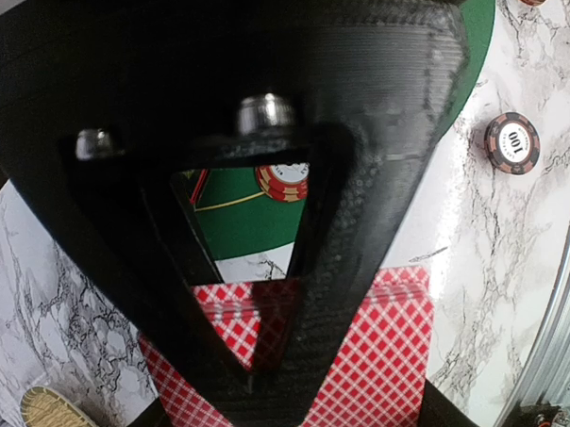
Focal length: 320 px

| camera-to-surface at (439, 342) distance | 8 inches |
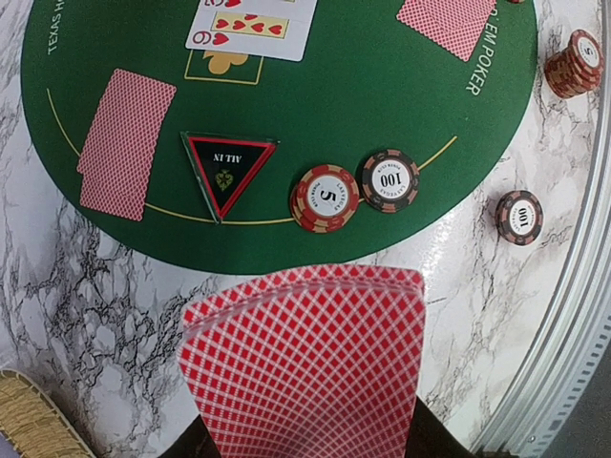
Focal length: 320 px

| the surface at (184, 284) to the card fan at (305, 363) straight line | 7 inches |
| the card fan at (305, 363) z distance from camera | 3 inches |
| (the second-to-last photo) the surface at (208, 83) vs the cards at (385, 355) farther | the cards at (385, 355) |
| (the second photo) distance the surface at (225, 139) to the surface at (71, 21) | 8 inches |
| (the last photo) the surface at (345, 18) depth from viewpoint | 8 inches |
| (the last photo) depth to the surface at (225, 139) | 8 inches |
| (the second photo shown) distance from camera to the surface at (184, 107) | 8 inches |
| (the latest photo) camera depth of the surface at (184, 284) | 9 inches |
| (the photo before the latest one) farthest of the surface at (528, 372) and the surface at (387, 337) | the surface at (528, 372) |
